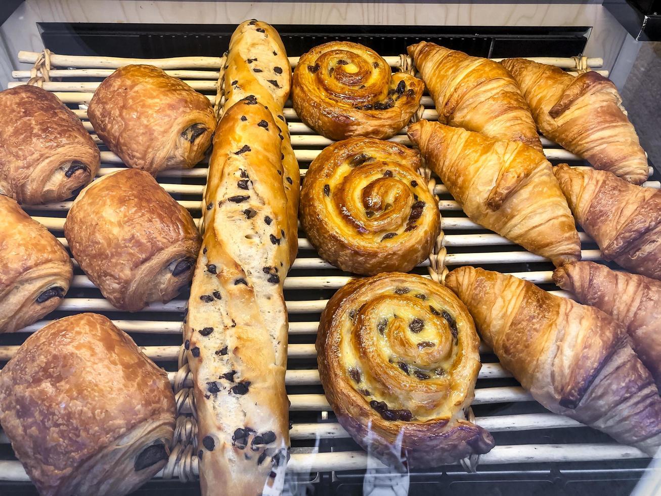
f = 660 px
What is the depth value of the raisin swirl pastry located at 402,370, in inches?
The camera is 14.1 inches from the raisin swirl pastry located at 402,370.
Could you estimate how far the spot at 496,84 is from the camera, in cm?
It's roughly 48.2 centimetres from the lens.
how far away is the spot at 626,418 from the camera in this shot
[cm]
I'd estimate 35.6 centimetres.
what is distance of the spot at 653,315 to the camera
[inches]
The camera is 15.3 inches from the spot at 653,315.
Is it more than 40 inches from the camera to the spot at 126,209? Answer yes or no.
no
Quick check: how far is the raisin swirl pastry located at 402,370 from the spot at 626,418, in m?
Looks like 0.123 metres.
